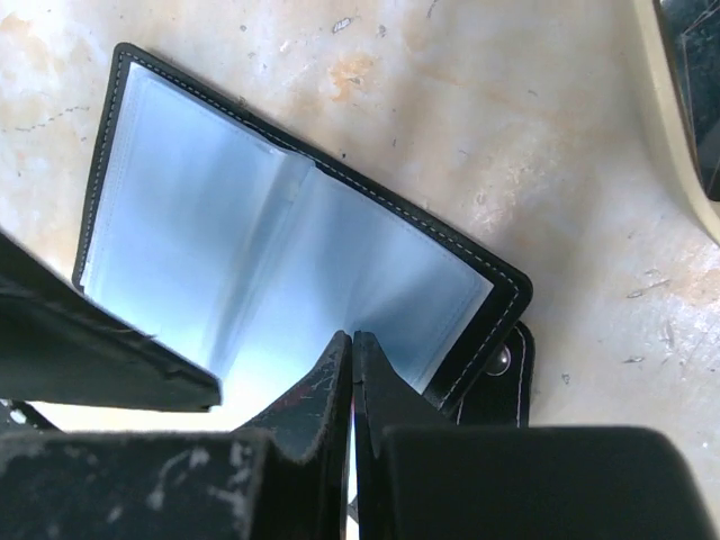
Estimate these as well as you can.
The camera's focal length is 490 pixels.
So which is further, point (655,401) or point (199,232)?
point (199,232)
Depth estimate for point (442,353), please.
14.0 cm
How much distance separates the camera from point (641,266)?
11.8 cm
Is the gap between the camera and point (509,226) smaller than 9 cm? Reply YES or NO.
NO
